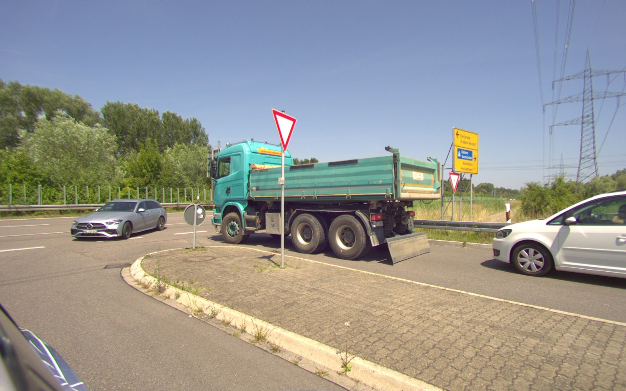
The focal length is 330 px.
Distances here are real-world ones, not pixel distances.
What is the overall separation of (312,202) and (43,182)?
22050 millimetres

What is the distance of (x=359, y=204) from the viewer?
26.4ft

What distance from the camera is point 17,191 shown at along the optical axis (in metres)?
20.7

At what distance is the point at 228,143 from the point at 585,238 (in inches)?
398

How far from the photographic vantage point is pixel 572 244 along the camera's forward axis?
18.6 ft

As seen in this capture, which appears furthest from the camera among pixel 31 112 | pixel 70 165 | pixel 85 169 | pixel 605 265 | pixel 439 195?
pixel 31 112

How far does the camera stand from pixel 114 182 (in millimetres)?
25712

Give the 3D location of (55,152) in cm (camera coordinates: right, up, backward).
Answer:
(-1893, 305, -2435)

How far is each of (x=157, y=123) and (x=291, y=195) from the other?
67.9m

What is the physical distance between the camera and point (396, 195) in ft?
23.1

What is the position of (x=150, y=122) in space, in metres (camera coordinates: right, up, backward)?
(-33.91, 15.06, -69.97)

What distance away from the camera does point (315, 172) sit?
27.9ft

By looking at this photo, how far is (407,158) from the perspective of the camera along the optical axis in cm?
734

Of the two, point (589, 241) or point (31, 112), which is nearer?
point (589, 241)

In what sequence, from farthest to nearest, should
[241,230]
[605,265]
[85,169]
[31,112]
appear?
1. [31,112]
2. [85,169]
3. [241,230]
4. [605,265]

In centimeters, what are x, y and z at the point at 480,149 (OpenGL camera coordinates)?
(688, 175, -1298)

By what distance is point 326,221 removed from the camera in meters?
8.72

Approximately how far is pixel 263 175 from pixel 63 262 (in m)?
5.36

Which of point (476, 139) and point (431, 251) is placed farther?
point (476, 139)

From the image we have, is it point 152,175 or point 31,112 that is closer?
point 152,175

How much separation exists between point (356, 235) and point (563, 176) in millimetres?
17754

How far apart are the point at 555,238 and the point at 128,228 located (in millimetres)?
13123

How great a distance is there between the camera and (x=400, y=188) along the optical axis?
6.96m
